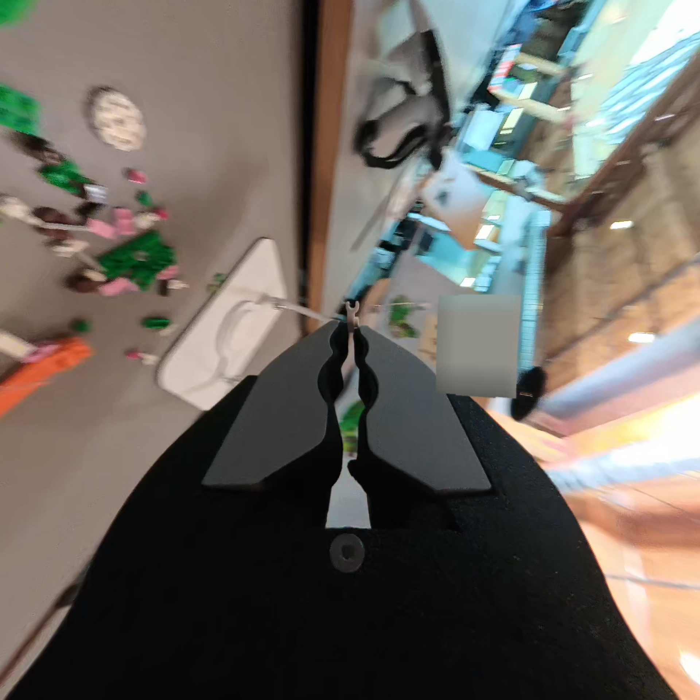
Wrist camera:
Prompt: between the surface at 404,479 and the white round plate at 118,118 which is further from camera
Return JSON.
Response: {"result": "white round plate at 118,118"}

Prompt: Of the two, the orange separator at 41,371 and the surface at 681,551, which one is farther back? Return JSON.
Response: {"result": "surface at 681,551"}

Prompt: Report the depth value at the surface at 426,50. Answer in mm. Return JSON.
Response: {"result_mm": 344}

